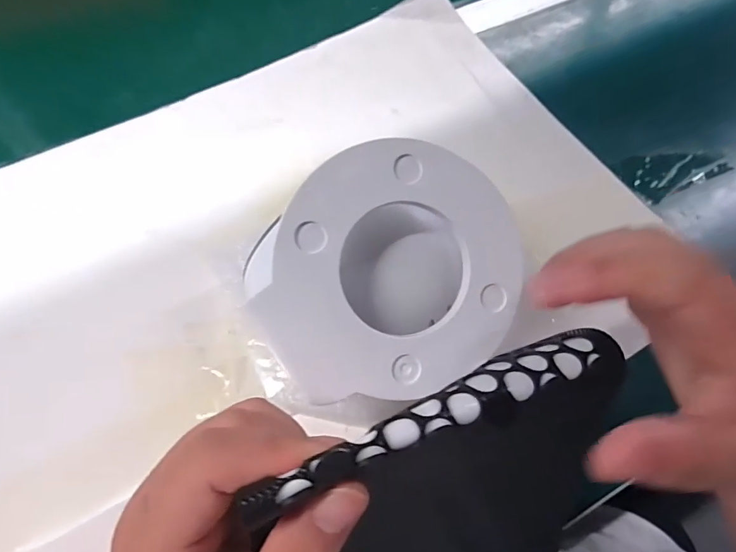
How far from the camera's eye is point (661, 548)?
367mm

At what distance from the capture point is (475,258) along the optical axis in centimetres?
17.0

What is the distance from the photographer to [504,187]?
1.147 feet

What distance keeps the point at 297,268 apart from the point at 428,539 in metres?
0.19

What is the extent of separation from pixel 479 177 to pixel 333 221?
0.189 feet

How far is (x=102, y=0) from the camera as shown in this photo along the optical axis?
0.65m

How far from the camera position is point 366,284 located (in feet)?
0.58

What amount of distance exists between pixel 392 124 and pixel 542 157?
122 millimetres

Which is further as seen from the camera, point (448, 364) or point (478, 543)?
point (478, 543)

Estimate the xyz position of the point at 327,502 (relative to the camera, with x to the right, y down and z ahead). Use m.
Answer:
(-0.011, 0.063, 0.126)

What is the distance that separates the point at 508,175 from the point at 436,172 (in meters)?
0.21

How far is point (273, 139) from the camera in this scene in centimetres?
35.8

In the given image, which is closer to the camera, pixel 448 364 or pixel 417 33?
pixel 448 364

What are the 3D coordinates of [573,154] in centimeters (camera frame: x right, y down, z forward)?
(16.0, -9.4, 34.5)

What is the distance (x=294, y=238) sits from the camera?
155 millimetres

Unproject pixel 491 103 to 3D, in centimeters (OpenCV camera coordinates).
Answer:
(10.2, -14.2, 36.8)

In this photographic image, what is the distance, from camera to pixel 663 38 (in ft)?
1.32

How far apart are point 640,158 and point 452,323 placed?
27.4 cm

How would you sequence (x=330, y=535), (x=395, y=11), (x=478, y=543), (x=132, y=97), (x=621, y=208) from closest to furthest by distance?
(x=330, y=535), (x=478, y=543), (x=621, y=208), (x=395, y=11), (x=132, y=97)

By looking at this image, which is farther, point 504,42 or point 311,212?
point 504,42

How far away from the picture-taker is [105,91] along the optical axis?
2.375 ft

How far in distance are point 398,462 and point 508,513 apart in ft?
0.23

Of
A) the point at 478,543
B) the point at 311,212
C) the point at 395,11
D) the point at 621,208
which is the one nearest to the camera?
the point at 311,212
